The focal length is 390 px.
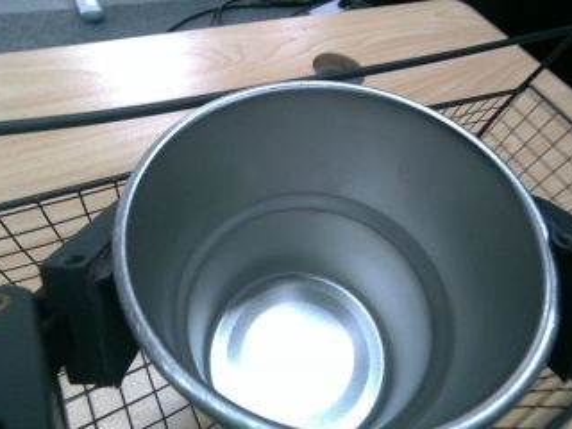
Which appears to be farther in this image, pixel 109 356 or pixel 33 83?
pixel 33 83

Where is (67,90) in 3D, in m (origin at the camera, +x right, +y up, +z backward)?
(-0.155, 0.088, -0.280)

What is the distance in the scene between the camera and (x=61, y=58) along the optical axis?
298mm

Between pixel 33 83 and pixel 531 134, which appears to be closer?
pixel 33 83

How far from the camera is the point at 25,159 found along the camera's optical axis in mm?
243

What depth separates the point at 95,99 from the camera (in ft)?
0.917

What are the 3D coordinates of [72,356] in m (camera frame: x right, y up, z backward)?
(-0.039, -0.026, -0.073)

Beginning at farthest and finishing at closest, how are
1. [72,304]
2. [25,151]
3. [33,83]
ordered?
[33,83]
[25,151]
[72,304]

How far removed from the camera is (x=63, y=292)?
68mm

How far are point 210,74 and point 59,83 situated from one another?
0.107 meters

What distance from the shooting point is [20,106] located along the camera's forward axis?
0.872 ft

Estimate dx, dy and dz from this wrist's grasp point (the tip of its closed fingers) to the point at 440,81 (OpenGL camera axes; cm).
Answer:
(13.5, 13.0, -25.6)

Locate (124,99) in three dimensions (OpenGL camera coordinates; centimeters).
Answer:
(-11.6, 8.3, -28.4)

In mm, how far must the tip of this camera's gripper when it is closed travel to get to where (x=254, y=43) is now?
287

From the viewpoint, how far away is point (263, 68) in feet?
1.084

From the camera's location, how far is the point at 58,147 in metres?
0.251

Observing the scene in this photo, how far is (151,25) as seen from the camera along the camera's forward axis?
4.475ft

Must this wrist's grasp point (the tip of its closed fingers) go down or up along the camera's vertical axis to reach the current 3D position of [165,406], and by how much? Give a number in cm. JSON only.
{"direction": "down", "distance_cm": 8.6}

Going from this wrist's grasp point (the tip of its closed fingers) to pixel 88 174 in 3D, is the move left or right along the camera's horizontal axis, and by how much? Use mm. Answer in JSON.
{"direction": "left", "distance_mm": 137}

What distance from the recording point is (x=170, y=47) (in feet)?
1.068

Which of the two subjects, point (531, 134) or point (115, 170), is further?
point (531, 134)

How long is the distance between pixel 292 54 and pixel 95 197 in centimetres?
21.2

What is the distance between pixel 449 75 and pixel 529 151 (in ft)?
0.348

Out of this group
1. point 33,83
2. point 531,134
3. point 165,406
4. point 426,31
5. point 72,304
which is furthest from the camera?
point 426,31

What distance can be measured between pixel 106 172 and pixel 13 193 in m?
0.050

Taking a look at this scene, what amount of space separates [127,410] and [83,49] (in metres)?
0.268

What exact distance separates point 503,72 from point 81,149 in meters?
0.401
